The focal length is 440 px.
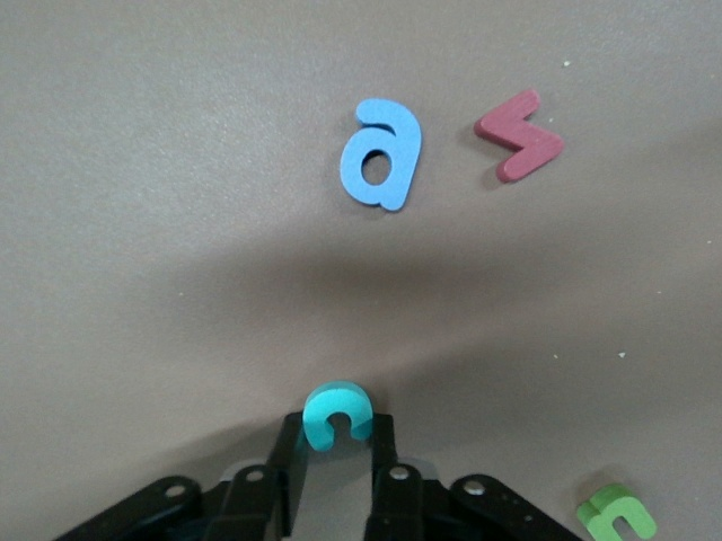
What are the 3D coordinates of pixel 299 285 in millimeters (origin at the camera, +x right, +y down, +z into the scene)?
(-22, 3, 149)

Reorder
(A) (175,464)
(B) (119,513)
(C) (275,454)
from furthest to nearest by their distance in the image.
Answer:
(A) (175,464), (C) (275,454), (B) (119,513)

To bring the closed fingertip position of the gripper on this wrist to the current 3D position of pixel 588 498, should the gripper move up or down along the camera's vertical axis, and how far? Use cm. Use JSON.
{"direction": "down", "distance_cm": 2.7}

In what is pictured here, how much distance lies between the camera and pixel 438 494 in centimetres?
11.7

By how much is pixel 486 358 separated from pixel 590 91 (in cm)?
10.1

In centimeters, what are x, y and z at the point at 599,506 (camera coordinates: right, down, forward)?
(9.2, 9.0, 16.9)

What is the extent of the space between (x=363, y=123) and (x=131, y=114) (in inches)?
2.88

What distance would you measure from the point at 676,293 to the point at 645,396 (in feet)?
0.14

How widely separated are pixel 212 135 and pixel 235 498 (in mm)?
106

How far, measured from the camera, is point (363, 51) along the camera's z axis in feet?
0.46

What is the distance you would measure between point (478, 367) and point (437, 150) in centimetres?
7.9

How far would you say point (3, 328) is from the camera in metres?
0.14

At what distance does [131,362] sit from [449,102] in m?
0.14

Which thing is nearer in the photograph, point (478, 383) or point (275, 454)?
point (275, 454)

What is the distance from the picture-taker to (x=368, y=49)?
14.1cm

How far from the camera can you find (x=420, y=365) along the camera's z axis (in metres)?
0.16

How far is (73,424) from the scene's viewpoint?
0.15 metres

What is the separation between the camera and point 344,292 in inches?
5.96

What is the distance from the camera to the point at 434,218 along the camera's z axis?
151mm

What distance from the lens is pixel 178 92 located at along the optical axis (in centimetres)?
13.7

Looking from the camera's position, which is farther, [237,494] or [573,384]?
[573,384]

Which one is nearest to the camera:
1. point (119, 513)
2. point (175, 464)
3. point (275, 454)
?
point (119, 513)

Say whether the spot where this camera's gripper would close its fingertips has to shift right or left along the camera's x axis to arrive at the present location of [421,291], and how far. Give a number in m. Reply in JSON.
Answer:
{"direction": "right", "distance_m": 0.030}

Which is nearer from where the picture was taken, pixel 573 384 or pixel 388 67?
pixel 388 67

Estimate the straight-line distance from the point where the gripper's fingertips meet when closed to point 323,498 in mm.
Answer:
21

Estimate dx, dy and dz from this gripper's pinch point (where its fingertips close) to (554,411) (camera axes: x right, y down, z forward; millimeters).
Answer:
(83, -10, 2)

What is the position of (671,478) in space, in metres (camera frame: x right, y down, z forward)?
(0.125, 0.083, 0.176)
